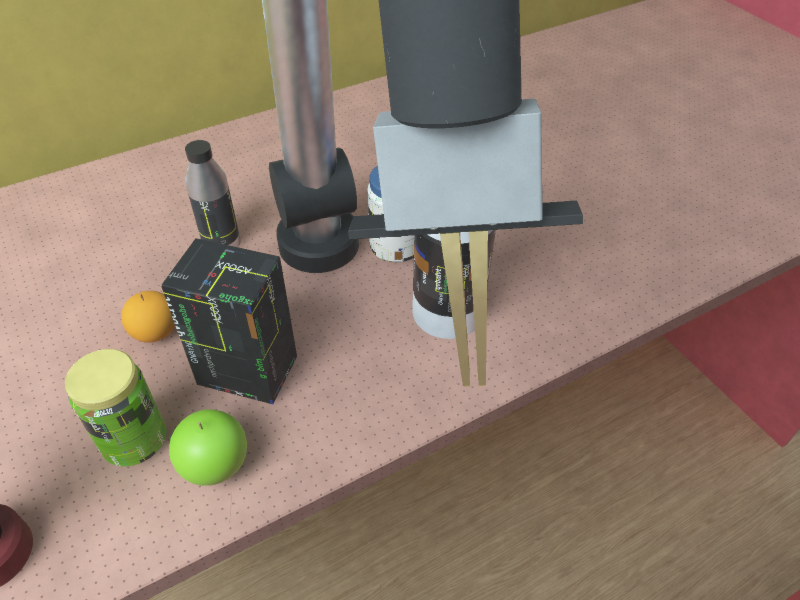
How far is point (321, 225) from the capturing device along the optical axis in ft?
2.84

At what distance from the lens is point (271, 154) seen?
3.523 feet

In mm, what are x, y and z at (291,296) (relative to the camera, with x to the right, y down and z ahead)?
(-137, -4, 872)

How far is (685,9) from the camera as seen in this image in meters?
1.41

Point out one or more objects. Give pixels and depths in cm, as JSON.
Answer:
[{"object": "box", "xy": [232, 318], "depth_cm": 66.5}, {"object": "jar", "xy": [116, 407], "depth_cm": 64.1}]

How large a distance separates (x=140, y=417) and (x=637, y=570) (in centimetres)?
127.5

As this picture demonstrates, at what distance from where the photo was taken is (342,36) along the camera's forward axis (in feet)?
3.88

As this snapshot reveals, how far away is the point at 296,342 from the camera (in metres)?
0.82

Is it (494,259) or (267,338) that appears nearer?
(267,338)

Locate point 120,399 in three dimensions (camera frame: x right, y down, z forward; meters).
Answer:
(-0.257, 0.092, 0.638)

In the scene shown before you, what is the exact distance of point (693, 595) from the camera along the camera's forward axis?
151.3cm

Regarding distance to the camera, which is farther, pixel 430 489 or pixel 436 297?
pixel 430 489

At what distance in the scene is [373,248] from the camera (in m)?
0.91

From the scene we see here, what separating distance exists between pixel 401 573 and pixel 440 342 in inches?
35.87

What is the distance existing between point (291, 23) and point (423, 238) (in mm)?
247

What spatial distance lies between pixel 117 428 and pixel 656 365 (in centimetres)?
161.4

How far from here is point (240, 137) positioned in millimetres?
1104

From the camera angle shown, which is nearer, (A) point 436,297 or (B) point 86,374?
(B) point 86,374
